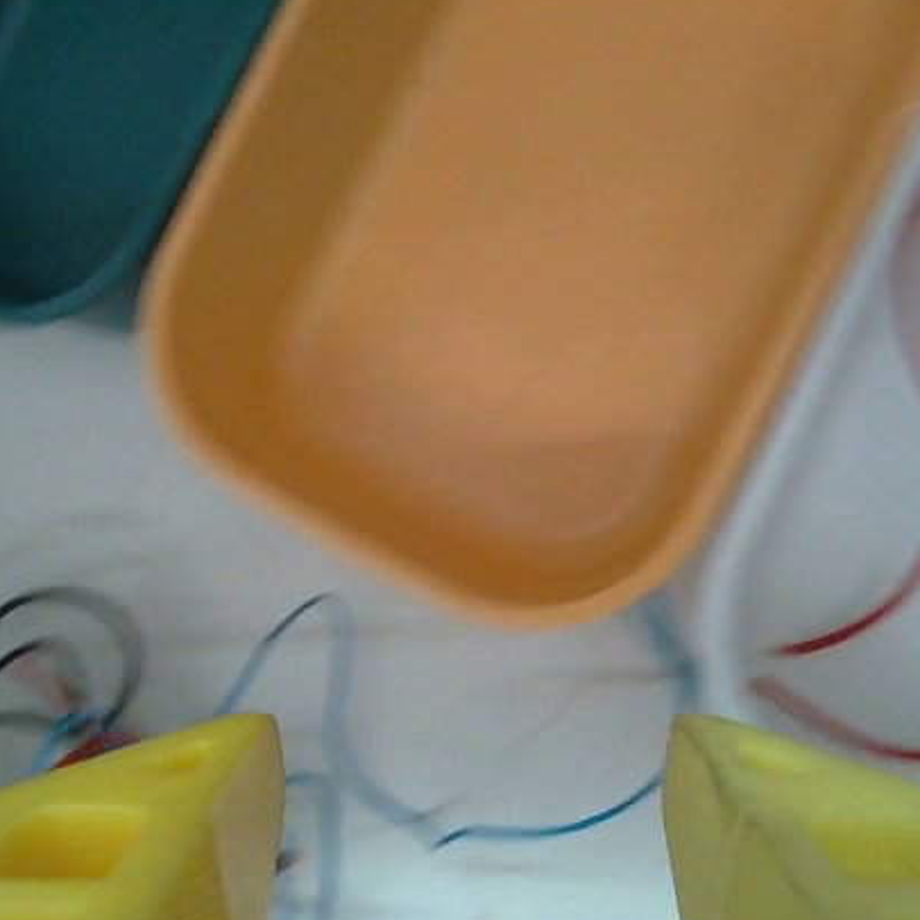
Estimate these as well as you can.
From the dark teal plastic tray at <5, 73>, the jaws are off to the right as seen in the photo.
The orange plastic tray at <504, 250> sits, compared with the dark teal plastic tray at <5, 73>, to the right in the photo.
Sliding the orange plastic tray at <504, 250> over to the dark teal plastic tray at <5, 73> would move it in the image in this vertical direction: up.
